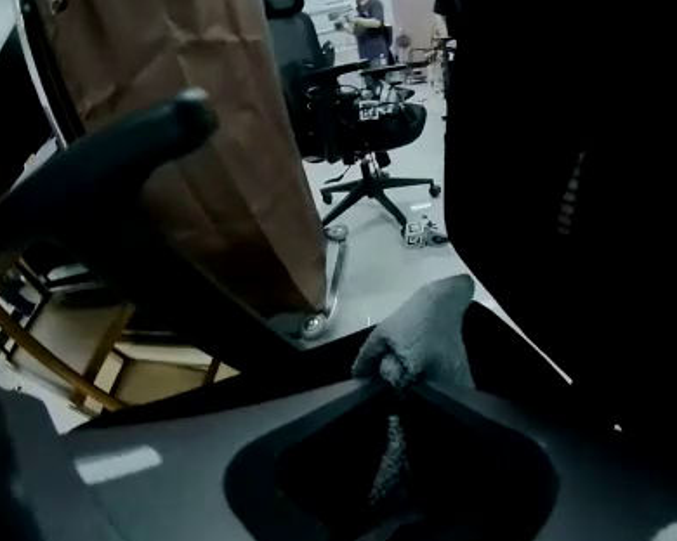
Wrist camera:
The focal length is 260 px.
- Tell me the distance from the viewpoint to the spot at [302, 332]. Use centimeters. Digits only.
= 66.7
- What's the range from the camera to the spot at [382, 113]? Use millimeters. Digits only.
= 810
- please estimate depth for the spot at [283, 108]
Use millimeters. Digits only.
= 579
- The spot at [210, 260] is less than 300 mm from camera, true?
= no
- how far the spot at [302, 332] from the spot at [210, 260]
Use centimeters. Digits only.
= 27.3
